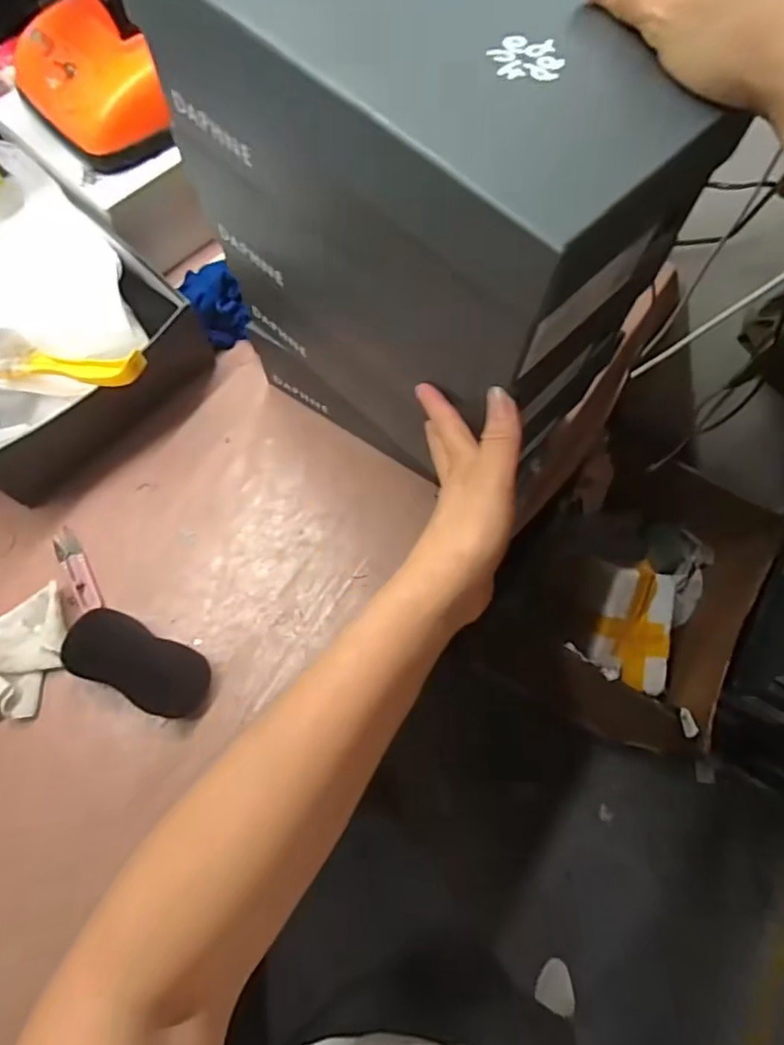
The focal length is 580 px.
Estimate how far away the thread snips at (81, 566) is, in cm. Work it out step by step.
Opposite edges: (61, 530), (93, 610)
Real size ≈ 8.6 cm
Apparent size = √((93 - 61)² + (610 - 530)²) = 86 px
Depth = focal length · real size / apparent size = 580 · 8.6 / 86 = 58.0 cm
